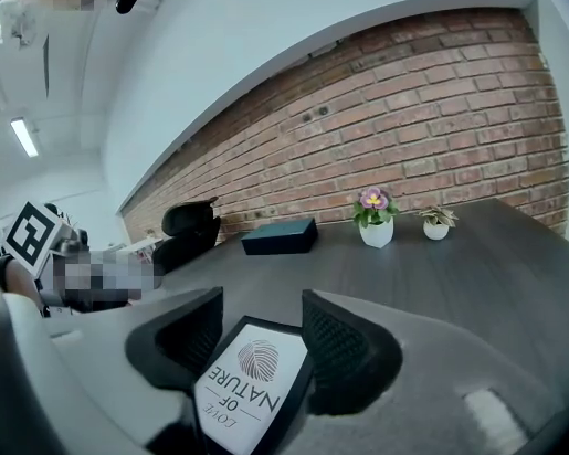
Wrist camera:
How much further away from here is the point at (146, 193) than the point at (396, 236)?
Answer: Depth difference is 1113mm.
depth from camera for the point at (333, 331)
Answer: Depth: 72mm.
What's the distance to the point at (255, 187) from the camera position?
Answer: About 807mm from the camera.
How far back is the point at (124, 210) relative to the point at (233, 268), as seen by the camera?
Answer: The point at (124, 210) is 1909mm farther back.
